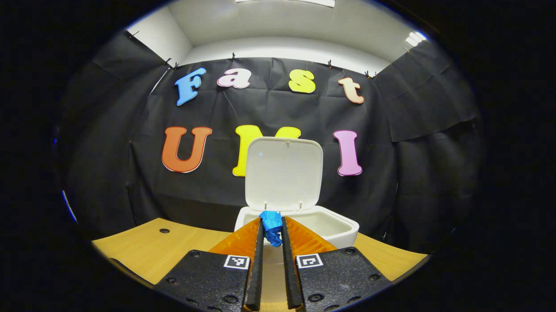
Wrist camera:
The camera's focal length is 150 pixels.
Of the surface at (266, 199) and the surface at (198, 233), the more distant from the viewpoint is the surface at (198, 233).
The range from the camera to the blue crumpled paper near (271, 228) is 0.123 metres.
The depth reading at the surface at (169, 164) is 0.627 metres.
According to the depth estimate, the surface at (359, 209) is 0.691 metres from the camera.
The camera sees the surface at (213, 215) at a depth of 0.607 metres.
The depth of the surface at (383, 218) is 0.628 metres.
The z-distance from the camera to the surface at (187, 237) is 0.430 metres.
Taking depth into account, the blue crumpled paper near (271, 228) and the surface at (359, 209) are 0.801 metres apart.
